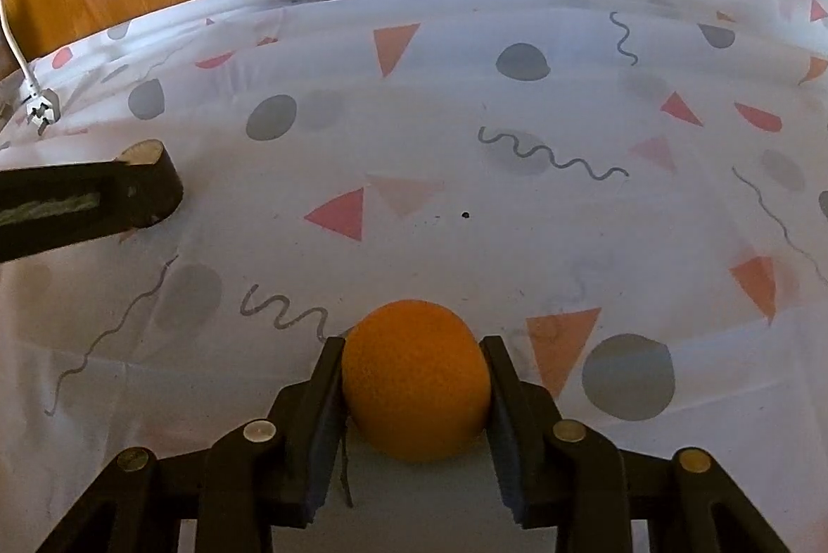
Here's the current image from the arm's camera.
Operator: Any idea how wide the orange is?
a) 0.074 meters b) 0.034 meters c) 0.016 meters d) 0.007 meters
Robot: b)
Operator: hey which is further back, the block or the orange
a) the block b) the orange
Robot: a)
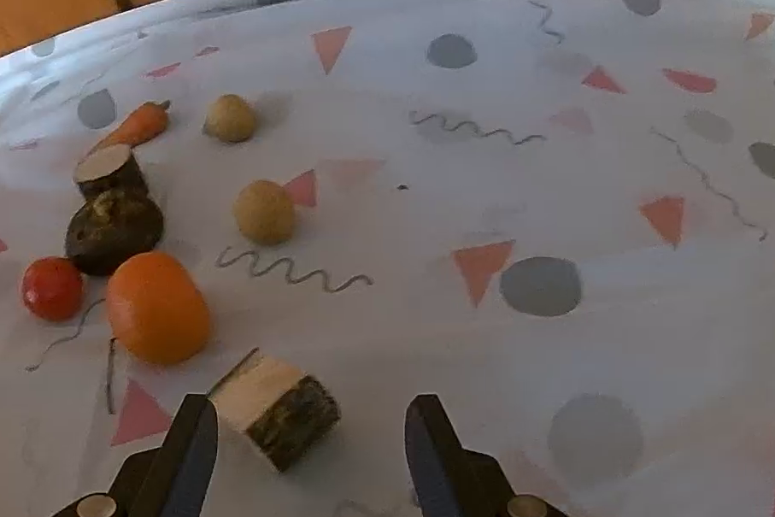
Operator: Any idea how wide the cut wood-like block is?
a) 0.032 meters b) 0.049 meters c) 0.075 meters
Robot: a)
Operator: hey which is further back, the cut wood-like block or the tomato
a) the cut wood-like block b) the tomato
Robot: b)
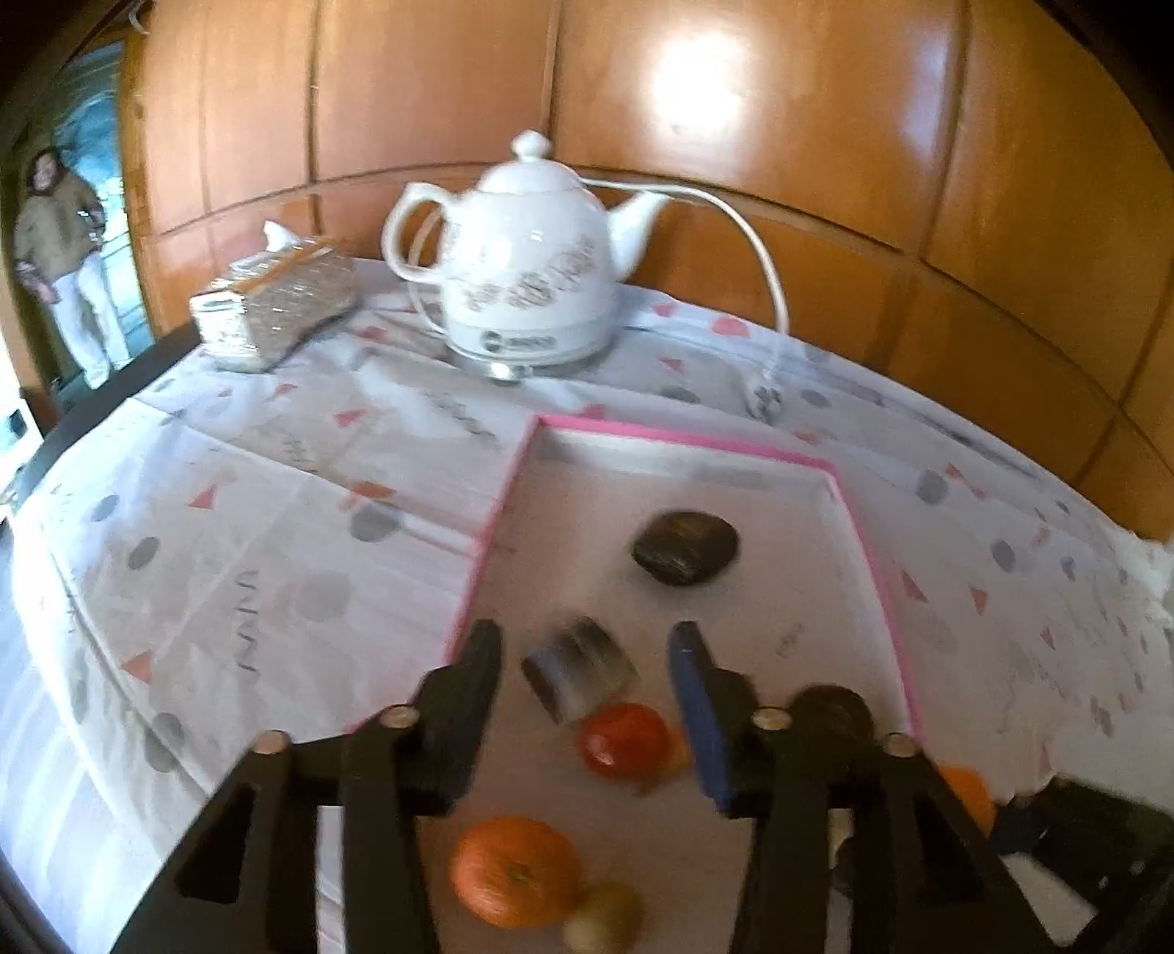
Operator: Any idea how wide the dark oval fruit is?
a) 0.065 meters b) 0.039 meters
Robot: b)
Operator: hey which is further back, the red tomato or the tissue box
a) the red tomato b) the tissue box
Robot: b)
